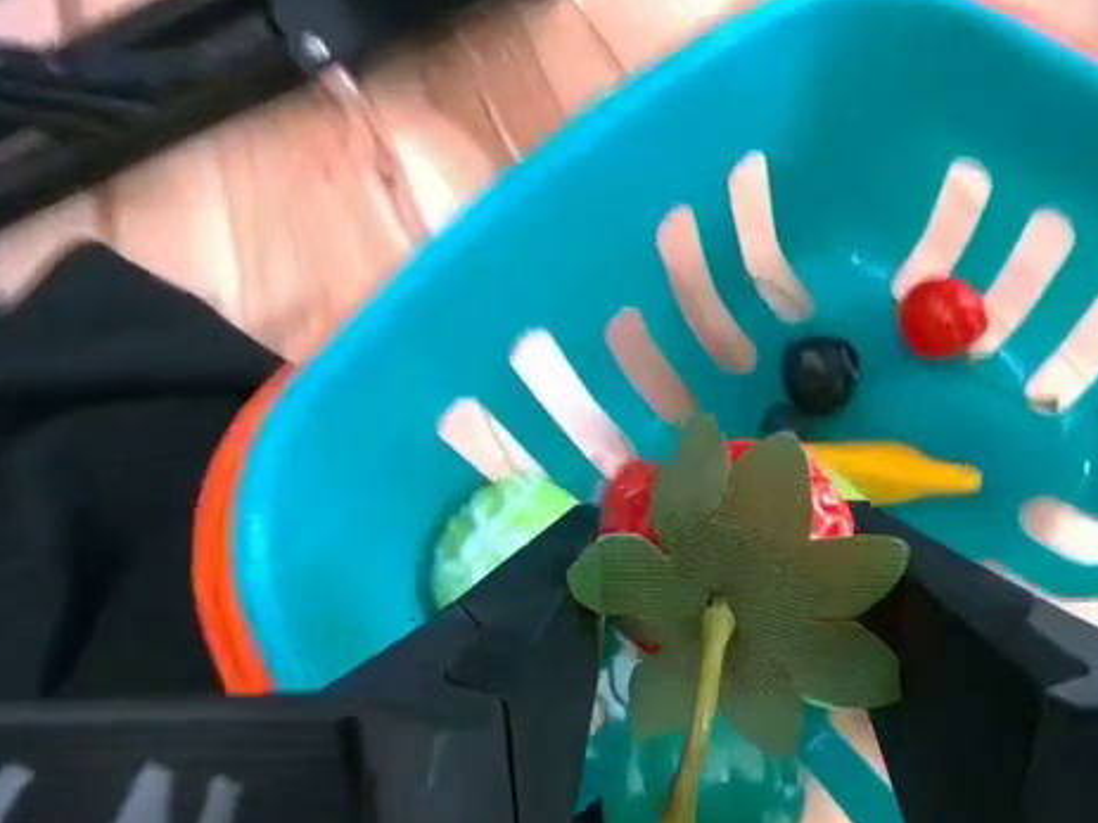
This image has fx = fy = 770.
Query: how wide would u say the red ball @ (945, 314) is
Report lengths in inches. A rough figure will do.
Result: I'd put it at 1 inch.
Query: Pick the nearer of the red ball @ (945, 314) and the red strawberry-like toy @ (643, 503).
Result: The red strawberry-like toy is nearer the lens.
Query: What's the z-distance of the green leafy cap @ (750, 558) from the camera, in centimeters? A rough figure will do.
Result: That's 8 centimeters.
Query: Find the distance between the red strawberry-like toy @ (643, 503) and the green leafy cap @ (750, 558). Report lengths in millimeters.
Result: Looks like 14 millimeters.
